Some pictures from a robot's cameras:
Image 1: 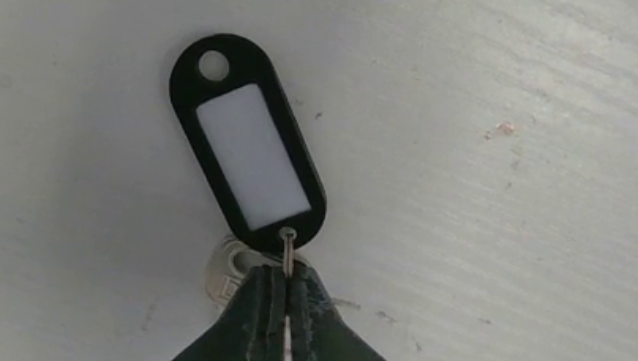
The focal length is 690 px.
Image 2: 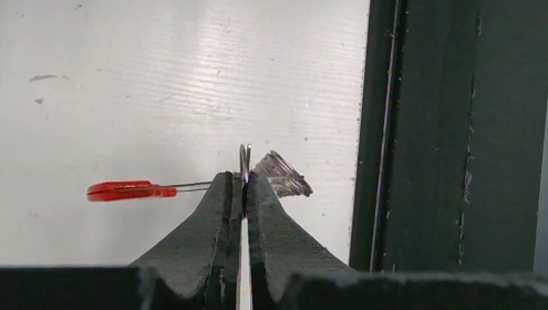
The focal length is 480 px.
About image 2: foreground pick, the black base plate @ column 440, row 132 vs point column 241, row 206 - Point column 241, row 206.
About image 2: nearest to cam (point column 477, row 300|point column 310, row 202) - Point column 477, row 300.
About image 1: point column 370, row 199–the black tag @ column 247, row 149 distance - 2.9 centimeters.
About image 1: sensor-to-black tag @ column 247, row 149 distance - 14.2 centimeters.
